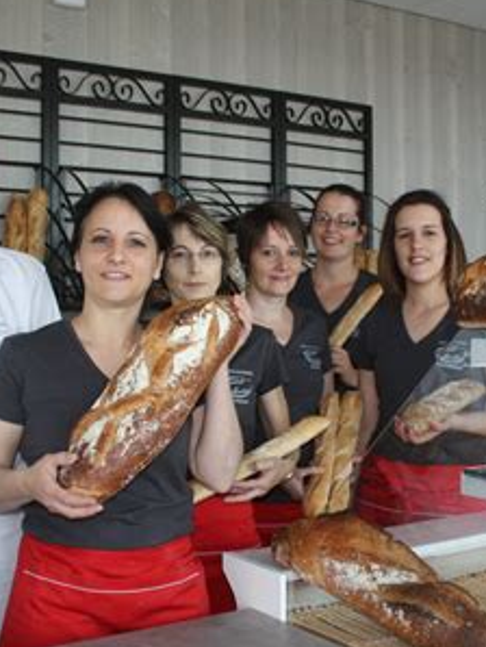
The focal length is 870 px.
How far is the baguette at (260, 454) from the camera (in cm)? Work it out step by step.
Opposite edges: (193, 496), (328, 419)
Physical span ≈ 31.9 cm
Span in the image = √((328 − 193)² + (496 − 419)²) = 155 px
Depth = focal length × physical span ÷ span in the image = 870 × 31.9 ÷ 155 = 179.1 cm
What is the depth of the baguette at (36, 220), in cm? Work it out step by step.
Opposite edges: (37, 188), (37, 259)
Physical span ≈ 23.6 cm
Span in the image = 259 − 188 = 71 px
Depth = focal length × physical span ÷ span in the image = 870 × 23.6 ÷ 71 = 289.2 cm
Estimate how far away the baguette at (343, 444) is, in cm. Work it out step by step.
Opposite edges: (352, 390), (339, 512)
Physical span ≈ 25.2 cm
Span in the image = √((352 − 339)² + (512 − 390)²) = 123 px
Depth = focal length × physical span ÷ span in the image = 870 × 25.2 ÷ 123 = 178.2 cm
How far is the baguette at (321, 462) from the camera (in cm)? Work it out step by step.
Opposite edges: (334, 392), (313, 516)
Physical span ≈ 25.1 cm
Span in the image = √((334 − 313)² + (516 − 392)²) = 126 px
Depth = focal length × physical span ÷ span in the image = 870 × 25.1 ÷ 126 = 173.3 cm
